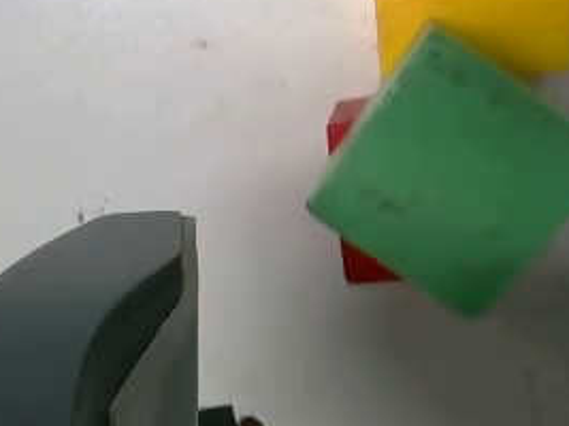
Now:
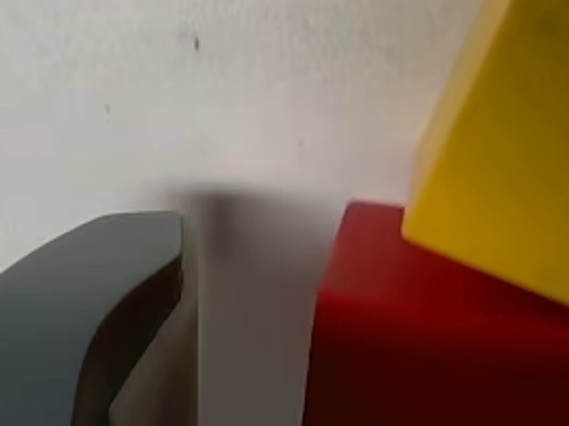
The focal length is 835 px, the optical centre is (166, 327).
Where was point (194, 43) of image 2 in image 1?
[206, 35]
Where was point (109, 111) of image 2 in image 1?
[166, 96]
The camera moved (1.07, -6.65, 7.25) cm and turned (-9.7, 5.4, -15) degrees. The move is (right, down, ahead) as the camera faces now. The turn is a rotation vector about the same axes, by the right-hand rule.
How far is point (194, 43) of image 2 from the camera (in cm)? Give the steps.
In image 1: (206, 35)
Lens distortion: small
Corrected for the turn = (206, 35) rotated by (9.7, -5.4, 15) degrees = (227, -120)
Parallax in y = -120 - 43 = -163 px
Pixels from centre = -120 - 327 = -447 px
Depth = (focal length · move down - pixels from centre · move ahead) / parallax = (835 · (-6.65) - (-447) · 7.25) / (-163) = (-5552.75 - (-3240.75)) / (-163) = -2312 / (-163) = 14.2 cm
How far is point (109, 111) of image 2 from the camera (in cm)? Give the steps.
In image 1: (166, 96)
Lens distortion: small
Corrected for the turn = (166, 96) rotated by (9.7, -5.4, 15) degrees = (168, -66)
Parallax in y = -66 - 111 = -177 px
Pixels from centre = -66 - 327 = -393 px
Depth = (focal length · move down - pixels from centre · move ahead) / parallax = (835 · (-6.65) - (-393) · 7.25) / (-177) = (-5552.75 - (-2849.25)) / (-177) = -2703.5 / (-177) = 15.3 cm
